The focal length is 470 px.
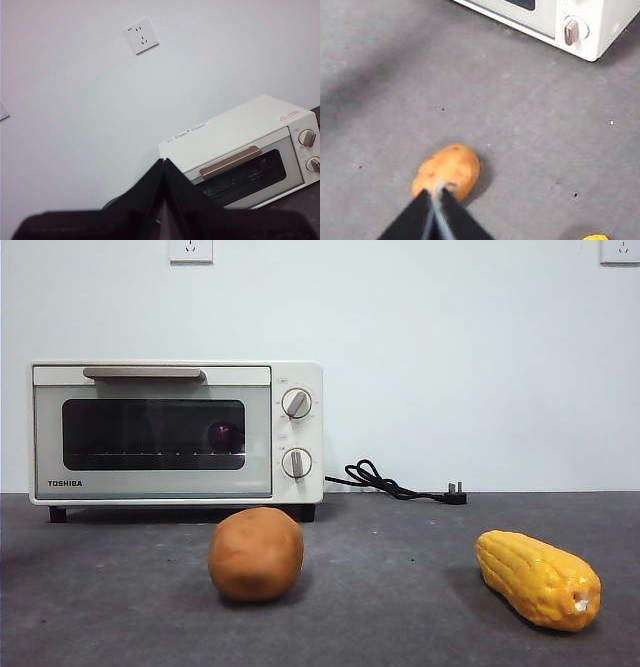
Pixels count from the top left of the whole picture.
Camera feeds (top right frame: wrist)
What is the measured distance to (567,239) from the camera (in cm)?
54.4

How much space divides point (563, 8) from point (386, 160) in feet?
0.986

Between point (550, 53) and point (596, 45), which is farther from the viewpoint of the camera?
point (550, 53)

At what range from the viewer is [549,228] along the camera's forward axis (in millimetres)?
553

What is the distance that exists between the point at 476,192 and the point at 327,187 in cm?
19.6

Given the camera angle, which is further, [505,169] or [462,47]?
[462,47]

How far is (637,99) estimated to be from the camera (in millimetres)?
645

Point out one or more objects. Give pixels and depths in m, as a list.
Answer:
- table (356, 67): 0.726 m

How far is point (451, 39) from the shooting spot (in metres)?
0.741

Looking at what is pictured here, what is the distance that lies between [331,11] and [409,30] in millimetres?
159

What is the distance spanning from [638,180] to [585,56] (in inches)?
7.00

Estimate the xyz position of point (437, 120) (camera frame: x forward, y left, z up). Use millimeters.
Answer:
(655, 58, -1)

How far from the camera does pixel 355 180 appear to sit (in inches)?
24.05

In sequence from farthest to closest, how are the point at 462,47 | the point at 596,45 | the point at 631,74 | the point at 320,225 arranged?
1. the point at 462,47
2. the point at 631,74
3. the point at 596,45
4. the point at 320,225

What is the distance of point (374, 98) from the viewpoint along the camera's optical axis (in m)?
0.688

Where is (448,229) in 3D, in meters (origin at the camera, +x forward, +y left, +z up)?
(0.104, 0.007, -0.024)

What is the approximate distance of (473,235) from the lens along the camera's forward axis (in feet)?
0.331

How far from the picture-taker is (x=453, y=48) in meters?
0.729
